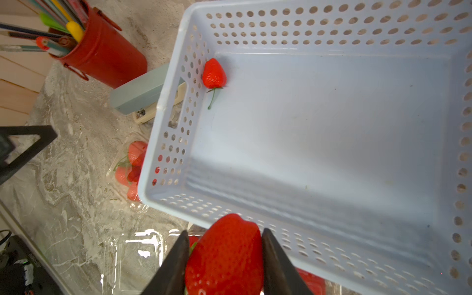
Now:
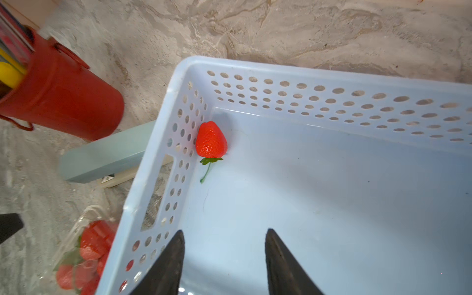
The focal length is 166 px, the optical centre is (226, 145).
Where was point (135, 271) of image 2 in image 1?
[167, 152]
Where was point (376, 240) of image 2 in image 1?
[338, 130]
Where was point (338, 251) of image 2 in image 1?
[309, 142]
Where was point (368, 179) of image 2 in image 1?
[335, 88]
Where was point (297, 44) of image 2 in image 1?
out of view
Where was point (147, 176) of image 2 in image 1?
[169, 87]
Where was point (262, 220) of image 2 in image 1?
[254, 129]
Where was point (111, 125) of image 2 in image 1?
hidden
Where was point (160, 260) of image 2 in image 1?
on the gripper
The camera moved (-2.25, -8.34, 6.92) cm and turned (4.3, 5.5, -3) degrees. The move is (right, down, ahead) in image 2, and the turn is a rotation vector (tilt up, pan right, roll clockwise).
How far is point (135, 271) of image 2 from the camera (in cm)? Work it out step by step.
Match in image 1: (167, 152)
Lens distortion: small, but non-square pixels can throw off triangulation
Depth by eye ≈ 14.6 cm
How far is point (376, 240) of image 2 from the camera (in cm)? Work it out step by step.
Match in image 1: (338, 130)
Lens distortion: small, but non-square pixels can throw off triangulation
Depth by eye ≈ 16.6 cm
